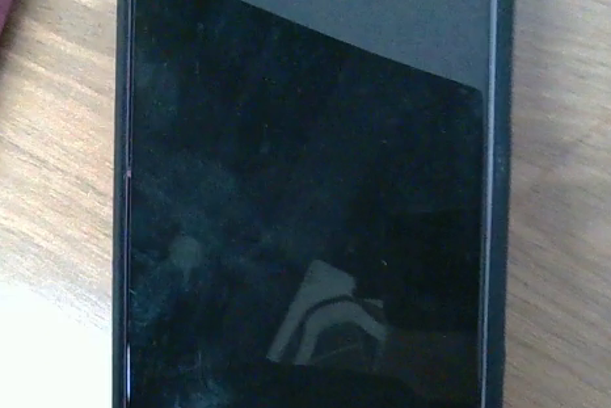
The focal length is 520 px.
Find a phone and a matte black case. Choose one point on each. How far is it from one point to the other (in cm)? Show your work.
Phone: at (312, 113), depth ≈ 10.0 cm
Matte black case: at (496, 102), depth ≈ 9.0 cm
Difference in the image plane ≈ 3.1 cm
Depth difference = 10.0 − 9.0 = 1.0 cm
Straight-line distance = √(difference in the image plane² + depth difference²) = √(3.1² + 1.0²) = 3.3 cm
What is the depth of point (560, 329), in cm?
9.3
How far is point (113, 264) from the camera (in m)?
0.117
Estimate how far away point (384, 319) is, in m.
0.097
